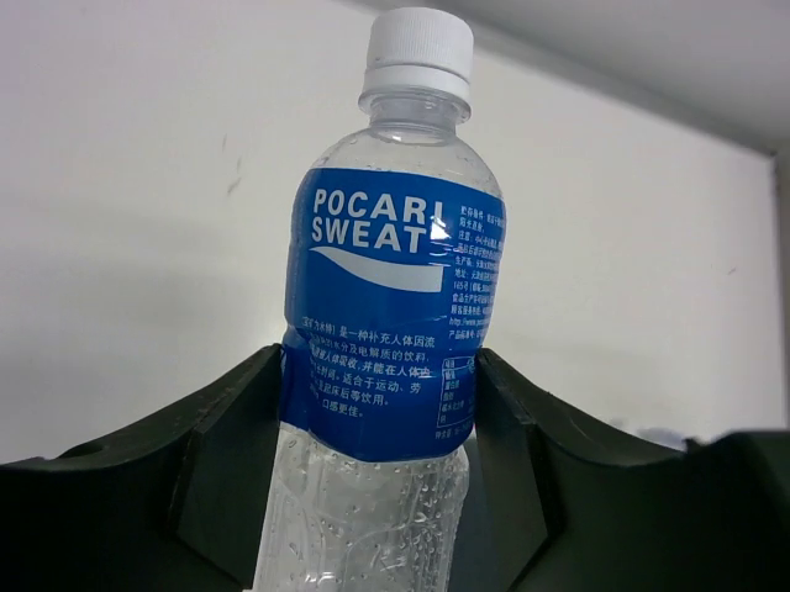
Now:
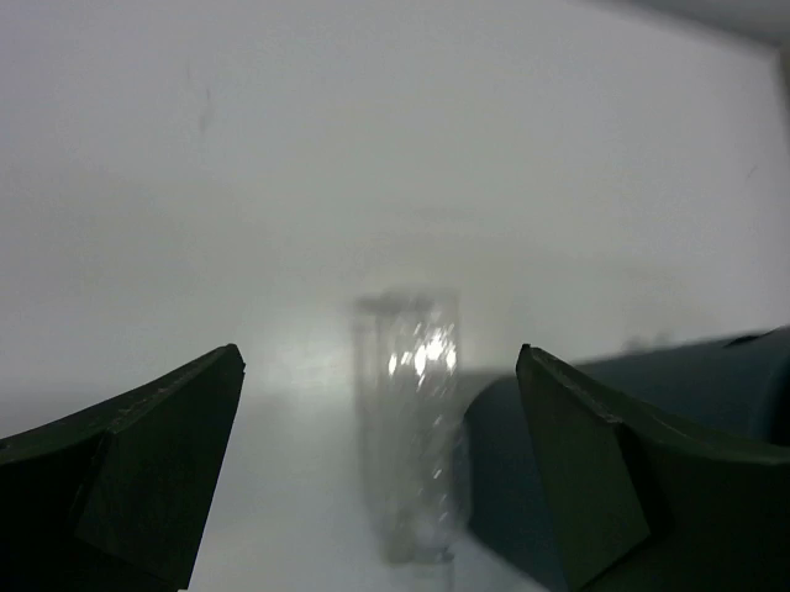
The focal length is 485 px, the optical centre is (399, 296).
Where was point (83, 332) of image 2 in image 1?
[108, 380]
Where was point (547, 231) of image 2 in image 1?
[513, 331]
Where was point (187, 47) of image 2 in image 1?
[228, 150]
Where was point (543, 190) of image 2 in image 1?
[515, 295]
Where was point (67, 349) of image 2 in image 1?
[93, 393]
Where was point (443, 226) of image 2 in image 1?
hidden
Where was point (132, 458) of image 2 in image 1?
on the gripper
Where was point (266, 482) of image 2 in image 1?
hidden
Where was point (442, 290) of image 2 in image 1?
hidden
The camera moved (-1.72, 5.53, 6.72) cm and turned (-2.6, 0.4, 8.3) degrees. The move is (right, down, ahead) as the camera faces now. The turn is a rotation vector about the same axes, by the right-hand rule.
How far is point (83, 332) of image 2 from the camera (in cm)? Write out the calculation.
Match in image 1: (108, 380)
Lens distortion: small
With the camera's turn undone = (108, 380) rotated by (2.6, -0.4, -8.3) degrees = (120, 399)
Shift in y = 399 − 332 = 67 px
Pixels from centre = 399 − 296 = 103 px
Depth = (focal length × move down − pixels from centre × move ahead) / shift = (485 × 5.53 − 103 × 6.72) / 67 = (2682.05 − 692.16) / 67 = 1989.89 / 67 = 29.7 cm
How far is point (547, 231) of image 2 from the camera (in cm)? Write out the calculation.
Match in image 1: (513, 331)
Lens distortion: small
With the camera's turn undone = (513, 331) rotated by (2.6, -0.4, -8.3) degrees = (512, 292)
Shift in y = 292 − 231 = 61 px
Pixels from centre = 292 − 296 = -4 px
Depth = (focal length × move down − pixels from centre × move ahead) / shift = (485 × 5.53 − (-4) × 6.72) / 61 = (2682.05 − (-26.88)) / 61 = 2708.93 / 61 = 44.4 cm
